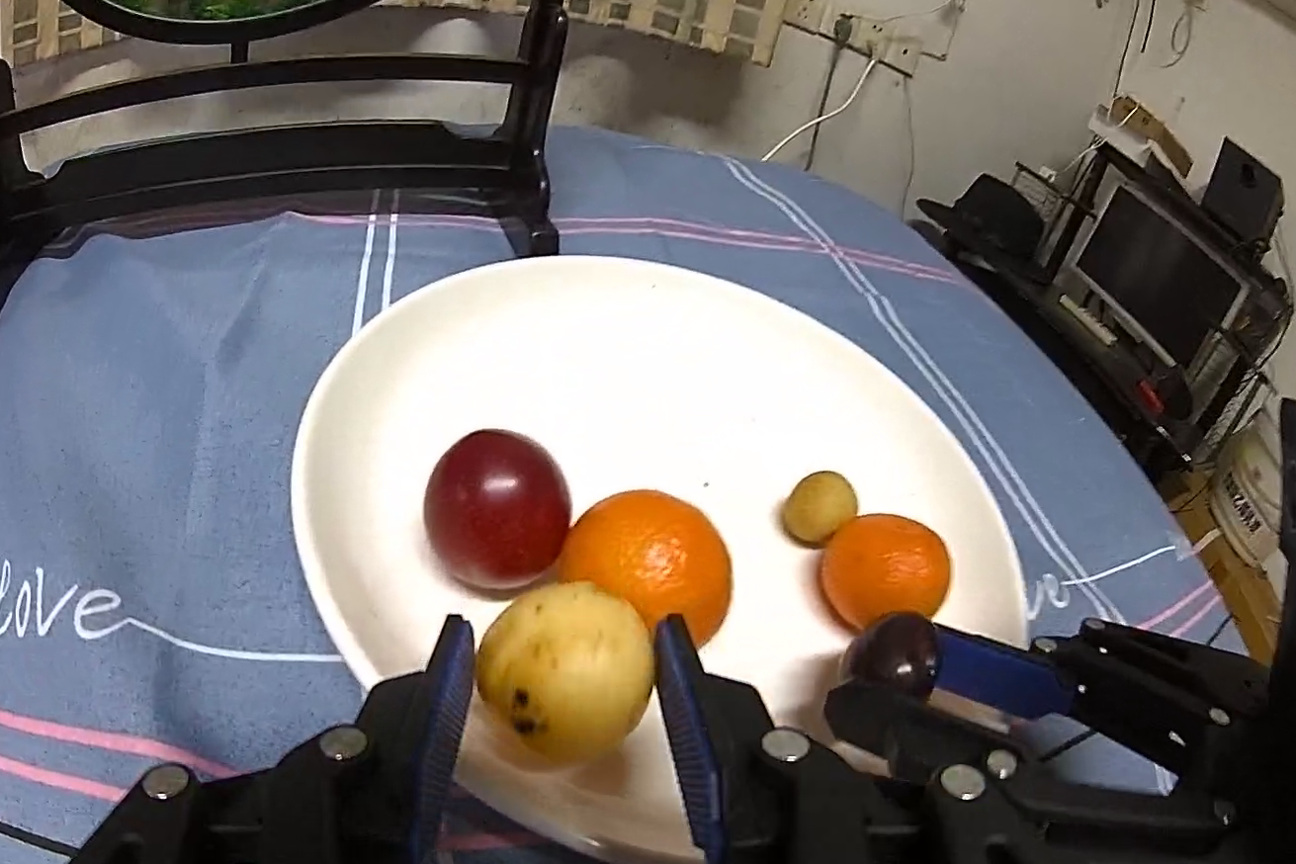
Could you tell me the width of the red apple at (498, 504)? Answer in a sentence. Answer: A gripper closing on the red apple at (498, 504) needs an opening of about 1.4 inches.
quick check: the white oval plate at (651, 375) or the red apple at (498, 504) closer to cam? Answer in a sentence. Answer: Of the white oval plate at (651, 375) and the red apple at (498, 504), the camera is closer to the red apple.
